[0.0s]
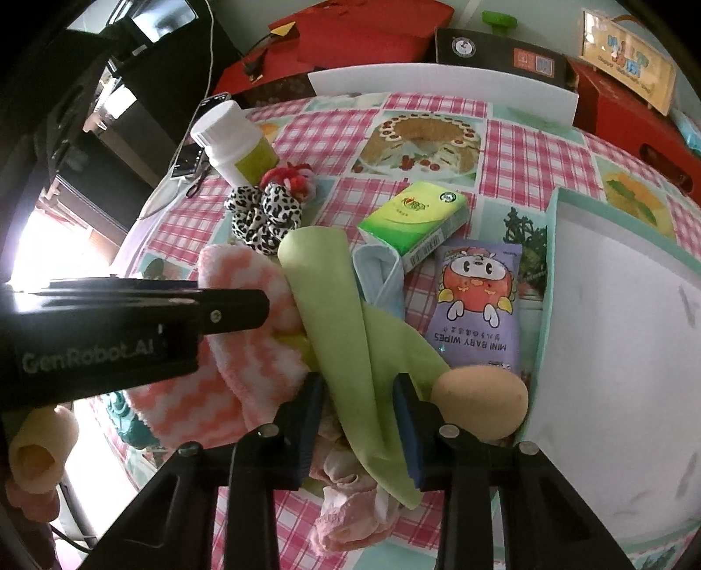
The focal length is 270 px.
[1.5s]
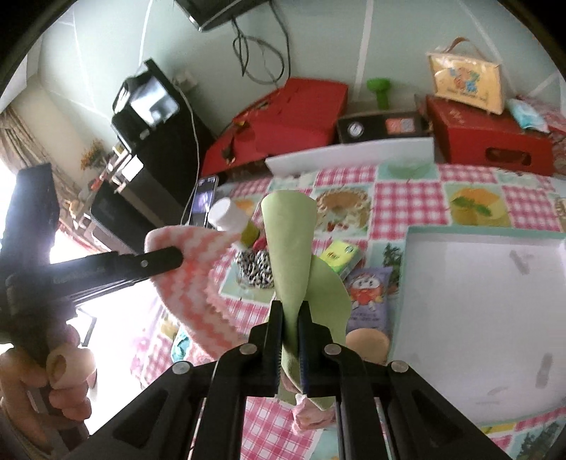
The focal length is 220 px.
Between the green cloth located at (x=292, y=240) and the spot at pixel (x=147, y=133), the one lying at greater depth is the spot at pixel (x=147, y=133).
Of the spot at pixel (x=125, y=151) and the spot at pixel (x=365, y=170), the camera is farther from the spot at pixel (x=125, y=151).
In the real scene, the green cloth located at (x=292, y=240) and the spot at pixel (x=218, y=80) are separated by 85.0 cm, point to point.
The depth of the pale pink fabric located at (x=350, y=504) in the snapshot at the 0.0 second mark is 9.9 cm.
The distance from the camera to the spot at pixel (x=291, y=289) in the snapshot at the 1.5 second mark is 11.3 cm.
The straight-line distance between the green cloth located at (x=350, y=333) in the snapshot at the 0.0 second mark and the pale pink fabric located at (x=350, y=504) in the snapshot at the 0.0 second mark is 8.1 cm.
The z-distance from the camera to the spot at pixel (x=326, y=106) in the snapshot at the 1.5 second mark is 44.3 cm.
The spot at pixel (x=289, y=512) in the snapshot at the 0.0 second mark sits 13.8 cm from the camera.
